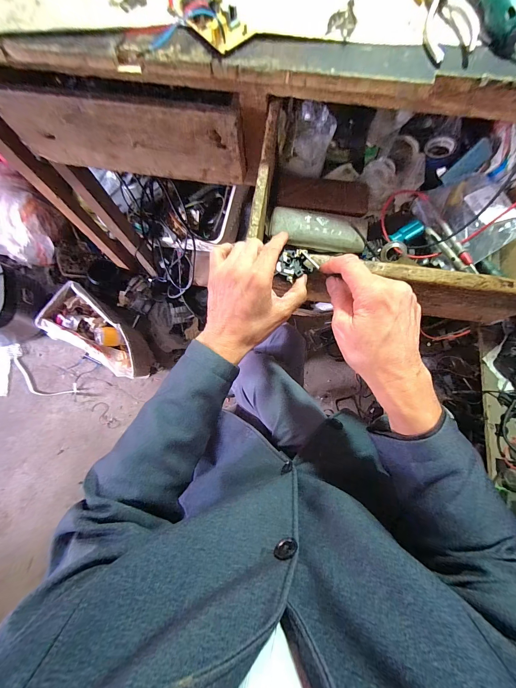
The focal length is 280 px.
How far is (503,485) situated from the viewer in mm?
546

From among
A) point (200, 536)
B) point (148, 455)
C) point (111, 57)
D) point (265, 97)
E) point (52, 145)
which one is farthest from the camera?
point (52, 145)

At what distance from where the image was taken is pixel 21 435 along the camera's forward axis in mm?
1016

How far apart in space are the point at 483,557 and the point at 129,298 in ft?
3.518

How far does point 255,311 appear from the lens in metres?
0.303

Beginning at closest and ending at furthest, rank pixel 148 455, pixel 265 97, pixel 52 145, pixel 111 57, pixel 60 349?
1. pixel 148 455
2. pixel 111 57
3. pixel 265 97
4. pixel 52 145
5. pixel 60 349

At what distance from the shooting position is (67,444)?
995 mm

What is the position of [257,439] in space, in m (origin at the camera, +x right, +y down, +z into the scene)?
(0.000, 0.156, 0.457)

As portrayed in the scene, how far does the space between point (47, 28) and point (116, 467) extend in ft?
1.691

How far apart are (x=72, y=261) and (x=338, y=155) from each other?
1.059 metres

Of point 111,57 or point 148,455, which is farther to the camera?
point 111,57

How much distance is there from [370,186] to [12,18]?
0.510m

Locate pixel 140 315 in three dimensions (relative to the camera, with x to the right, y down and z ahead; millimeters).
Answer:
(-435, -106, 1028)

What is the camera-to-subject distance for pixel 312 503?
0.306 m

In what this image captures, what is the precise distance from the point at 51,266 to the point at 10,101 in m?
0.777

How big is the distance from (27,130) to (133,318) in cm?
61.5

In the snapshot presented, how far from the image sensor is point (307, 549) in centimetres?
24.5

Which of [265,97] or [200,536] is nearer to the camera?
[200,536]

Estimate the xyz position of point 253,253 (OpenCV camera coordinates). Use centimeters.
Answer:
(-0.5, -10.2, 31.3)

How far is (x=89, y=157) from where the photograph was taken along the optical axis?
1.679 feet

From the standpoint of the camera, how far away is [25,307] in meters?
1.013

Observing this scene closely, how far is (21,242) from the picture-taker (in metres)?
0.948

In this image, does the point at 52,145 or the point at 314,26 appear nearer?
the point at 314,26
